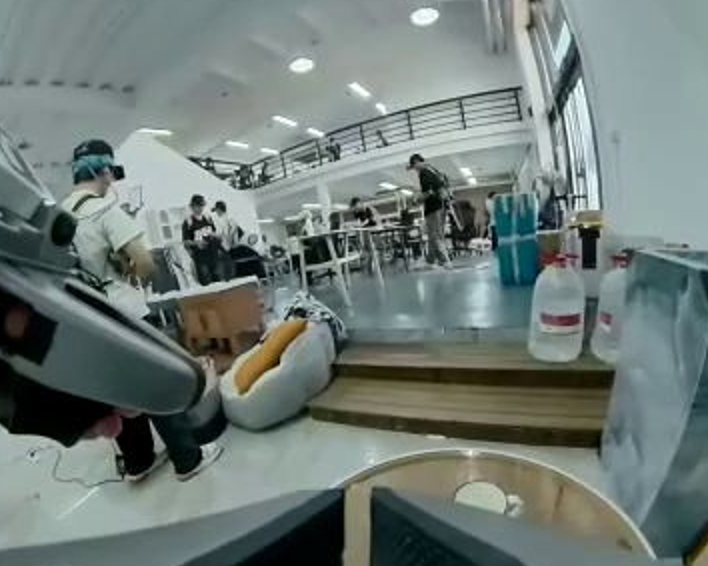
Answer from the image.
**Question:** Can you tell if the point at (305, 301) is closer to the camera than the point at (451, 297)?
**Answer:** yes

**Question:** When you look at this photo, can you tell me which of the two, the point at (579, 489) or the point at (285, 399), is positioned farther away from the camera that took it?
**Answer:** the point at (285, 399)

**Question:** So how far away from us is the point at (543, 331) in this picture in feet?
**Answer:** 4.3 feet

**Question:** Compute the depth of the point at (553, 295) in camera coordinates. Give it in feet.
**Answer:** 4.2 feet

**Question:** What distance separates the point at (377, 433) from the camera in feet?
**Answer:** 4.2 feet

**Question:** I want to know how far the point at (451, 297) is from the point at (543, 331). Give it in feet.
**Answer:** 4.1 feet

